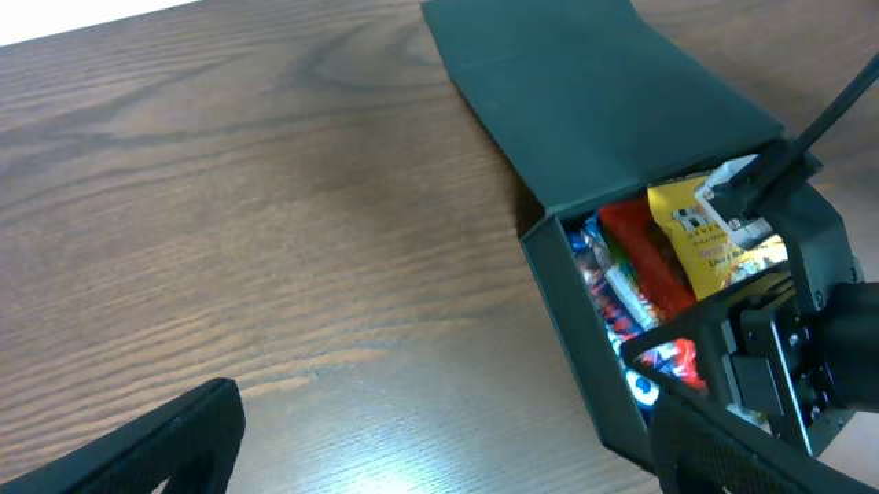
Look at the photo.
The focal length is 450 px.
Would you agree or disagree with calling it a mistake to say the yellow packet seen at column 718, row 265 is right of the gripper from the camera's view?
Disagree
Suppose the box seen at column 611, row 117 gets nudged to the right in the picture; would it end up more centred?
No
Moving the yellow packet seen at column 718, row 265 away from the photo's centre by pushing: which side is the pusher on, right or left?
Left
